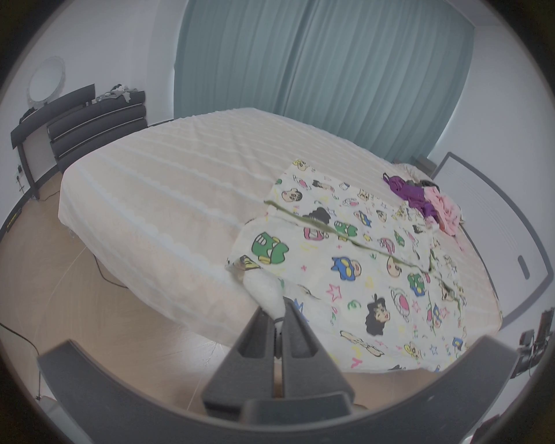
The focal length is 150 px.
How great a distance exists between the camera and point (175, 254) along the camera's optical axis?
164 mm

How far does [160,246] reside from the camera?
0.16 m

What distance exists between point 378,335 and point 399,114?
1.88 m

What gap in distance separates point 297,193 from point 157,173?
0.30 meters

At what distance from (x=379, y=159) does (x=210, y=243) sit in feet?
4.36

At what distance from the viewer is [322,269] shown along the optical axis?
19.6cm

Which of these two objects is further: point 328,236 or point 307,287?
point 328,236

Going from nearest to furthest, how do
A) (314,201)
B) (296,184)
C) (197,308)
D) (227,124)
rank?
(197,308), (314,201), (296,184), (227,124)

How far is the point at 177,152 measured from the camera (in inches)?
13.06

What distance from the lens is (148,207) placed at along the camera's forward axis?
191 mm

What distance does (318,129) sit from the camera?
1.07 metres

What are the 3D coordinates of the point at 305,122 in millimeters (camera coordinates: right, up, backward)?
(296, 1035, -1384)

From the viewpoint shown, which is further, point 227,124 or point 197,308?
point 227,124

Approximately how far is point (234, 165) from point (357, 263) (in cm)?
33.0

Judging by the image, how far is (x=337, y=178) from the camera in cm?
43.5

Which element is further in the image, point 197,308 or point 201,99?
point 201,99

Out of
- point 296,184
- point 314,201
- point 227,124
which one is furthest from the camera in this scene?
point 227,124

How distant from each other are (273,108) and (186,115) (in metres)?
1.24

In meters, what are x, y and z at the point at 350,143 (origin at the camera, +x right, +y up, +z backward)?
(0.596, 0.643, -1.066)

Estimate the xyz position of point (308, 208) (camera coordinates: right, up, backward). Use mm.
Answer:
(59, 26, -279)

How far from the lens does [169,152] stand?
322 mm

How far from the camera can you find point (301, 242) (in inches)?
8.58

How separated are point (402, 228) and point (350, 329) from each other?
0.35m
